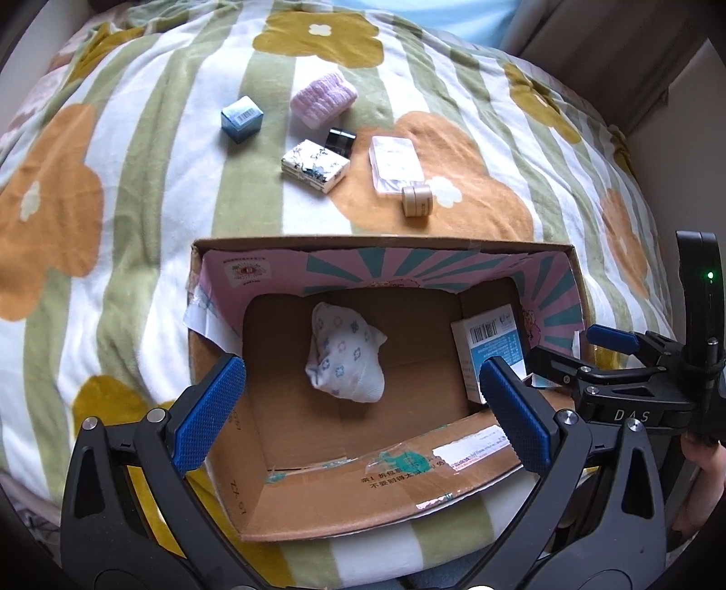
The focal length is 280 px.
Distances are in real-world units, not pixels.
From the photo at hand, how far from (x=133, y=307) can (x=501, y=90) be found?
0.758 metres

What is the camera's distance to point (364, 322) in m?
0.243

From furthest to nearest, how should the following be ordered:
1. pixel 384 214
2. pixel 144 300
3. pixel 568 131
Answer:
1. pixel 568 131
2. pixel 384 214
3. pixel 144 300

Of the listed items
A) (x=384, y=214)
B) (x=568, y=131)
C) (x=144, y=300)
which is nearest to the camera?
(x=144, y=300)

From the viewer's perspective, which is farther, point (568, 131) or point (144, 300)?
point (568, 131)

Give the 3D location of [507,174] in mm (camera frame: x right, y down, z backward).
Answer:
(235, -191, -372)

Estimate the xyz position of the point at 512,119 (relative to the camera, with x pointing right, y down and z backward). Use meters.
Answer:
(0.313, -0.358, -0.428)

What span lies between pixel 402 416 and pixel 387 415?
0.015 metres

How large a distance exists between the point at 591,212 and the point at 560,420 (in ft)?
1.900

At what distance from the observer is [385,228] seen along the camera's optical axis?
0.292 metres

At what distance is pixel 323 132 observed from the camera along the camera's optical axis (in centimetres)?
30.6

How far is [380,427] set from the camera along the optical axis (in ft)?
0.807

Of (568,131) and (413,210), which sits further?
(568,131)

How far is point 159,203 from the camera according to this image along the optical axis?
0.786ft

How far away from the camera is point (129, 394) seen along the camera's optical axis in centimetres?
19.2

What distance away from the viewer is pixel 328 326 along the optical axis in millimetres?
228

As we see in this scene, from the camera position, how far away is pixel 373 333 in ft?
0.808

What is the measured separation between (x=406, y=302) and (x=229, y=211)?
20.7cm

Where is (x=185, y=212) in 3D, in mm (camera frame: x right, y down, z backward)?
(-186, -87, -248)

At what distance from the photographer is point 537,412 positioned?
0.228 ft

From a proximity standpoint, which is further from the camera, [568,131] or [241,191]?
[568,131]

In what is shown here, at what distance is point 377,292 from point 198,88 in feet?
1.221

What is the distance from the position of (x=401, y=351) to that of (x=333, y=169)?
0.660ft
